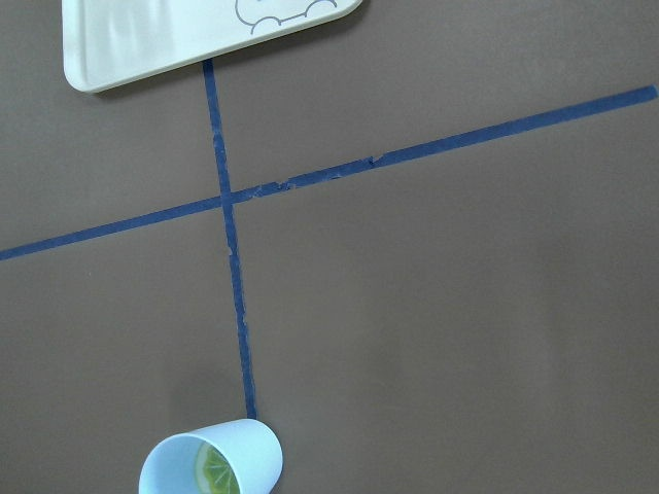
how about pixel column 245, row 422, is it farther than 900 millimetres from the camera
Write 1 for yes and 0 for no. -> 0
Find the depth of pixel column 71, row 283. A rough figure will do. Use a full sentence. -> In camera coordinates, pixel column 71, row 283 has a depth of 449 millimetres.
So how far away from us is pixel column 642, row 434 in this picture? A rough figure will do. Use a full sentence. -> Pixel column 642, row 434 appears at a camera distance of 297 millimetres.
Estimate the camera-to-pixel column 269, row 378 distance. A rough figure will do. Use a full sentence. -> Pixel column 269, row 378 is at a depth of 378 millimetres.
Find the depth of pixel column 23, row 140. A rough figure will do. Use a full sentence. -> From the viewpoint of this photo, pixel column 23, row 140 is 486 millimetres away.
